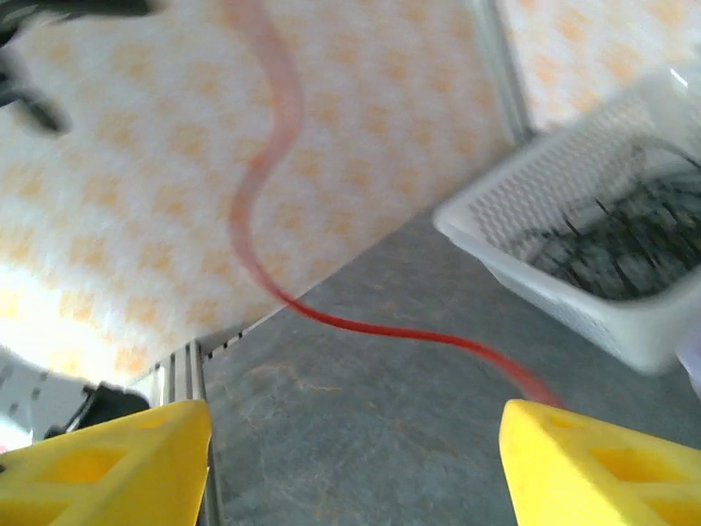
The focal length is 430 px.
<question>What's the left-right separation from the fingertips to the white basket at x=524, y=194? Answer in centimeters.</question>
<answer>Right: 19.0 centimeters</answer>
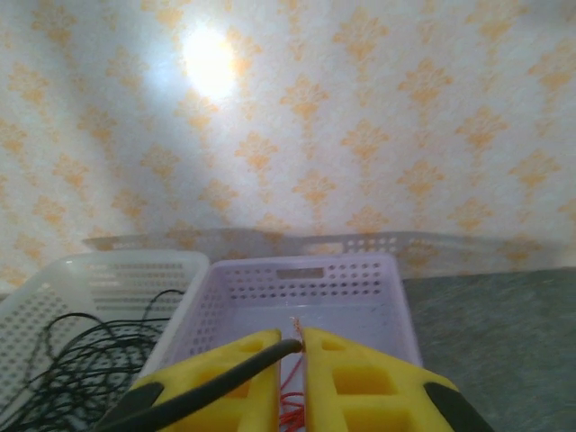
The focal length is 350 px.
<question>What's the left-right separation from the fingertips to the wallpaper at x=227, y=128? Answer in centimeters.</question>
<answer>Left: 8.5 centimeters</answer>
